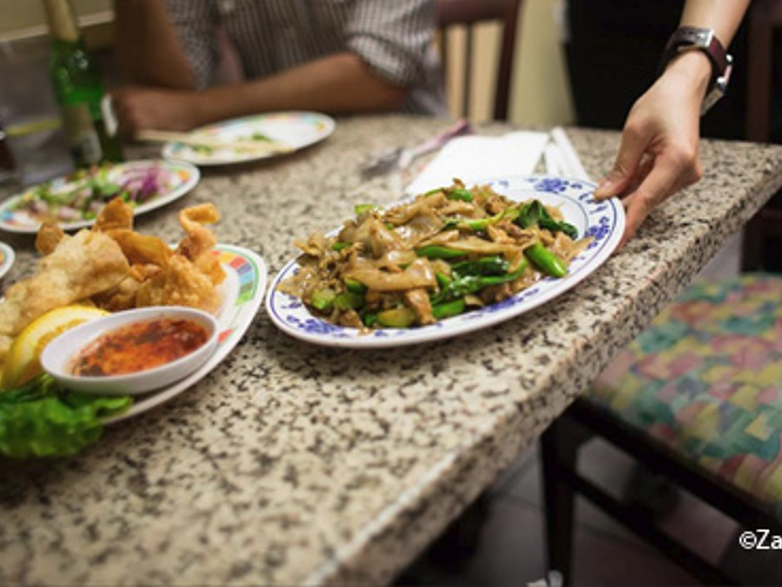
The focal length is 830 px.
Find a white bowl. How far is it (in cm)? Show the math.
Position in the image: (130, 381)
Edges: (41, 366), (215, 339)
Size in the image = sqrt((215 - 41)**2 + (366 - 339)**2) = 176 px
True size ~ 10.3 cm
Distance from the camera = focal length * true size / size in the image = 830 * 10.3 / 176 = 48.6 cm
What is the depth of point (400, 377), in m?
0.491
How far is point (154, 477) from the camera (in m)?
0.451
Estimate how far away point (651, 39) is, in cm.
95.6
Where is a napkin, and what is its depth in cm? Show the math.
Position in the image: (500, 158)
Edges: (406, 188), (574, 149)
Size in the image = sqrt((574 - 406)**2 + (188 - 149)**2) = 172 px
True size ~ 16.4 cm
Distance from the camera = focal length * true size / size in the image = 830 * 16.4 / 172 = 79.1 cm
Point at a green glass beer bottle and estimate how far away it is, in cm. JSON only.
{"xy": [77, 81], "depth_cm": 94.1}
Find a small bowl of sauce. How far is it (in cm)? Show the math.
Position in the image: (132, 349)
Edges: (43, 366), (217, 332)
Size in the image = sqrt((217 - 43)**2 + (366 - 332)**2) = 177 px
True size ~ 10.6 cm
Distance from the camera = focal length * true size / size in the image = 830 * 10.6 / 177 = 49.7 cm
